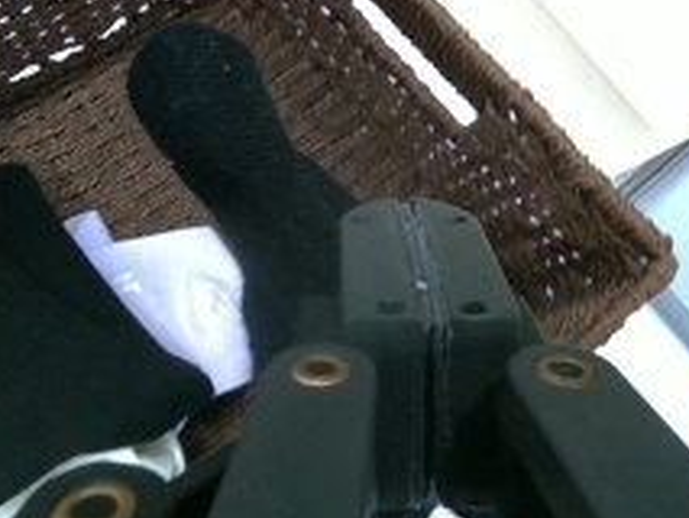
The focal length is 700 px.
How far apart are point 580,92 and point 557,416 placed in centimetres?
32.0

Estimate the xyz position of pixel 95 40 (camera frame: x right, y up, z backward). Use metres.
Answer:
(-0.129, 0.113, -0.355)

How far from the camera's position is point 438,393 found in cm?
8.5

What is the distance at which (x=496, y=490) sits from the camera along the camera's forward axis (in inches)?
3.34

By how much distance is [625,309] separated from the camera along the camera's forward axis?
0.812ft

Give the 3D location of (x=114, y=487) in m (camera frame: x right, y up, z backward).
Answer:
(-0.020, -0.020, -0.062)

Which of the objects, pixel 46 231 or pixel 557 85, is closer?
pixel 46 231

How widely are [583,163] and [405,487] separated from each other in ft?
0.651

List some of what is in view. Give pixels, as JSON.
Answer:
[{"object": "black sock", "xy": [240, 150]}]

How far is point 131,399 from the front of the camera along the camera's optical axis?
25.3 centimetres

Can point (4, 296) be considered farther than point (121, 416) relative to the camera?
Yes

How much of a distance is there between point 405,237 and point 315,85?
0.285 meters

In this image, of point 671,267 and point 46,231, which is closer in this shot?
point 671,267

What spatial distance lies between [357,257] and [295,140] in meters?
0.278

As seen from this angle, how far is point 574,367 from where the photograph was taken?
75mm

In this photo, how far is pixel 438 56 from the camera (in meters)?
0.277

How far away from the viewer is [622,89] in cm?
32.7

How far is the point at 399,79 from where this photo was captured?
1.043 feet
